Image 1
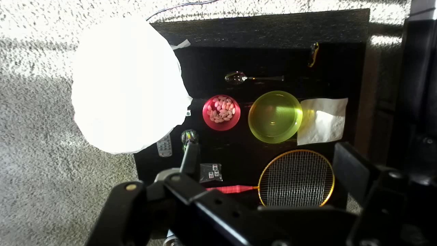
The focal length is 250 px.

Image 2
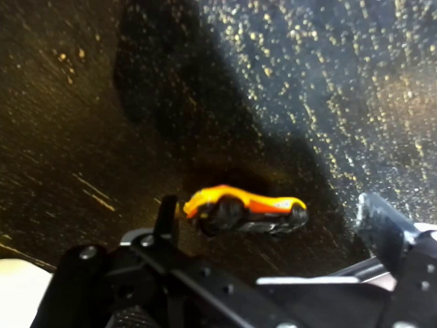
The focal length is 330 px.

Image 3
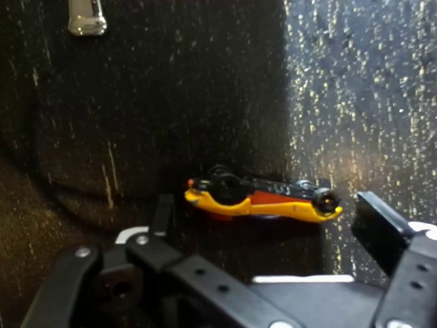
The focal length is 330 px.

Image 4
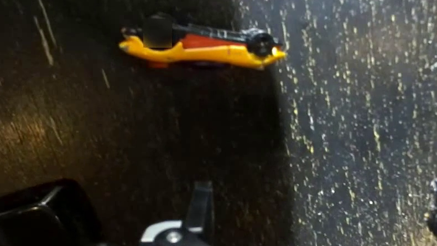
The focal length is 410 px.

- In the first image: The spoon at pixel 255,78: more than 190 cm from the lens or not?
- nope
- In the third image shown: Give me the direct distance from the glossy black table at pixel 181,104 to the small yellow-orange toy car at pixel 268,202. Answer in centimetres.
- 6.4 cm
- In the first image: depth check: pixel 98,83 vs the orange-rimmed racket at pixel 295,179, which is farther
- the orange-rimmed racket at pixel 295,179
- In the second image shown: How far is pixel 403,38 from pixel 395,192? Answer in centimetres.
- 10.8 cm
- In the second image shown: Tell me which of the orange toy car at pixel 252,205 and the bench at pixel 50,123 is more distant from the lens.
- the orange toy car
